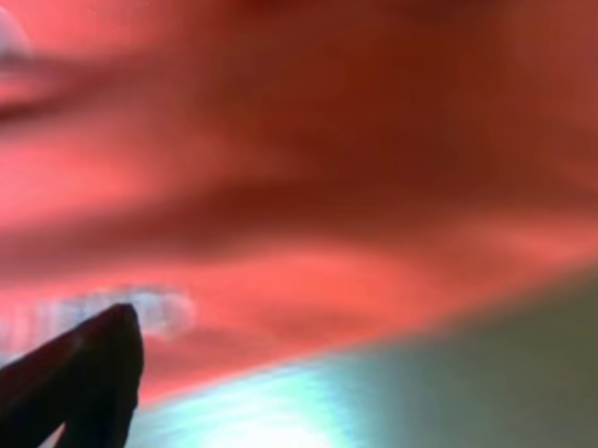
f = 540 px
[INFO] fingertip line-up move for the T-shirt at x=242, y=108: 4.2 cm left and 1.2 cm up
[INFO] remaining stroke from the jaw tips to the T-shirt at x=242, y=108: 9.0 cm
